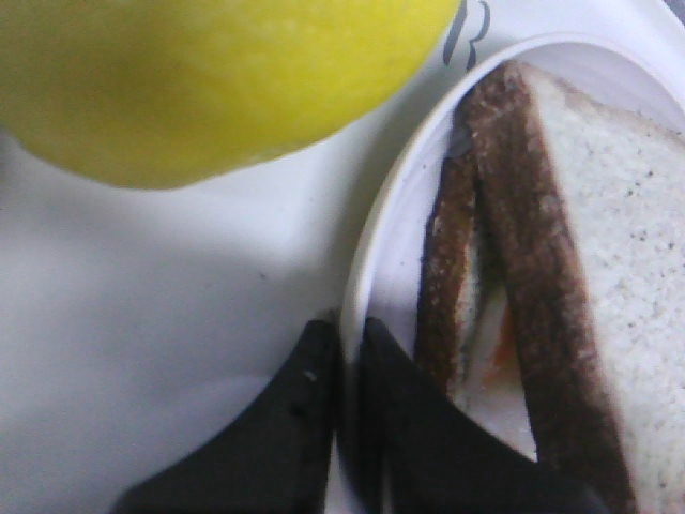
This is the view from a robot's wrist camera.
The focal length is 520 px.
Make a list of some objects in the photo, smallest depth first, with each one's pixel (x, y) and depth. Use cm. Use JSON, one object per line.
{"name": "yellow lemon", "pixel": [141, 93], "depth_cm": 6.3}
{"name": "bread sandwich", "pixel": [553, 267], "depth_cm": 12.3}
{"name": "white bowl", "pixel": [383, 283], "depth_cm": 14.1}

